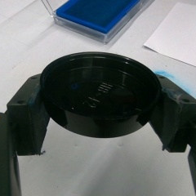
**Planning a pinch grasp on the round black cap at column 100, row 96: how wide is it in inches? Round it. Return JSON.**
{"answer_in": 2}

**What is the distance between the camera and the round black cap at column 100, row 96 in inches? Round it. Return JSON.**
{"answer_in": 4}

